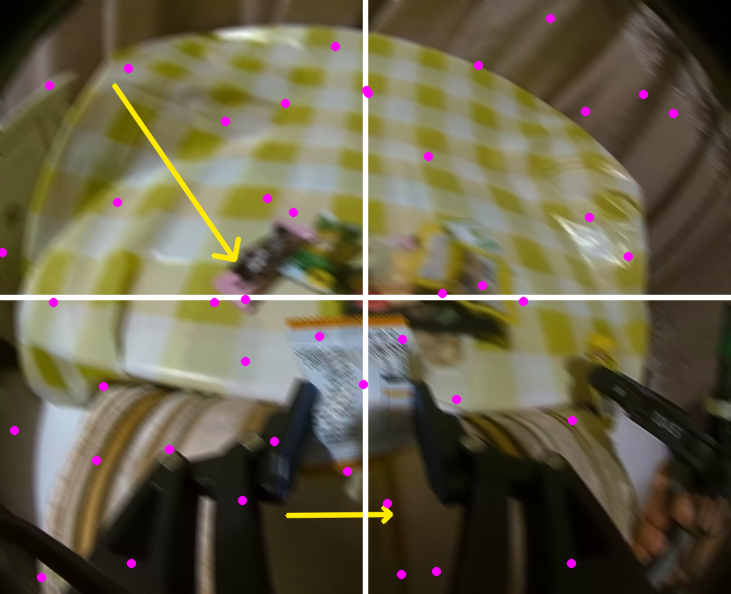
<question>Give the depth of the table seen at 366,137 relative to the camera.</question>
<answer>I'd say 35.7 centimetres.</answer>
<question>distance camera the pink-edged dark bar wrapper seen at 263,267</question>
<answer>The camera is 19.9 centimetres from the pink-edged dark bar wrapper seen at 263,267.</answer>
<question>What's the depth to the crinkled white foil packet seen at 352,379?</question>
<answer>Approximately 11.0 centimetres.</answer>
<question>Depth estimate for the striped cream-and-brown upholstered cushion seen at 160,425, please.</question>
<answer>About 12.7 centimetres.</answer>
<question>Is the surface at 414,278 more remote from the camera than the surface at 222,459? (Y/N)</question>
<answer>Y</answer>
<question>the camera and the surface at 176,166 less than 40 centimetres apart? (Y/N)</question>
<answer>Y</answer>
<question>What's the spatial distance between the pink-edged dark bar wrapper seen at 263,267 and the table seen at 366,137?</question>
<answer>About 28.8 centimetres, straight-line.</answer>
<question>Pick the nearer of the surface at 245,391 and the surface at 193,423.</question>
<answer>I'd say the surface at 193,423.</answer>
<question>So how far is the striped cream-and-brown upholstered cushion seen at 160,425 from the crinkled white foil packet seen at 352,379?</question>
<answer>12.4 centimetres</answer>
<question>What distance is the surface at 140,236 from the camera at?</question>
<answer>I'd estimate 20.1 centimetres.</answer>
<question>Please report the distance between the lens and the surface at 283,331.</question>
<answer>The surface at 283,331 sits about 19.7 centimetres away.</answer>
